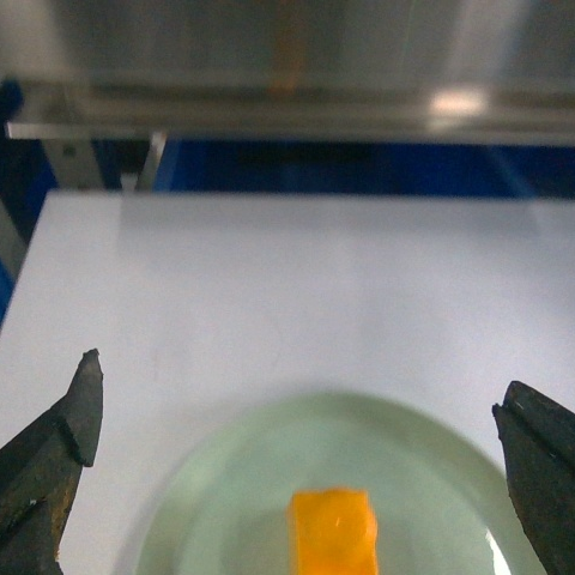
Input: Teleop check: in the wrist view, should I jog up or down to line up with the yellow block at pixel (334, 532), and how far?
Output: Down: 9.4 cm
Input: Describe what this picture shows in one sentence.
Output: Two dark gripper fingers are on either side of a pale green plate with an orange object on it, on a white table with a metallic surface and something blue behind.
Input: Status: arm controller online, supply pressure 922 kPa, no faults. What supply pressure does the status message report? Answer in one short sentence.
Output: The reported supply pressure is 922 kPa.
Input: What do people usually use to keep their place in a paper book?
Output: A bookmark
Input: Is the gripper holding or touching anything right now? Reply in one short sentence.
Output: The gripper doesn't appear to be holding anything; its jaws are open.
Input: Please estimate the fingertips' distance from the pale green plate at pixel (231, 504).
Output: Around 15.2 cm
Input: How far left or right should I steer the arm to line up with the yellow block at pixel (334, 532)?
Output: Right: 2.2 cm
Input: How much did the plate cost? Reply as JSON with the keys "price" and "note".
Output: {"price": null, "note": "The price can't be told from the photo."}
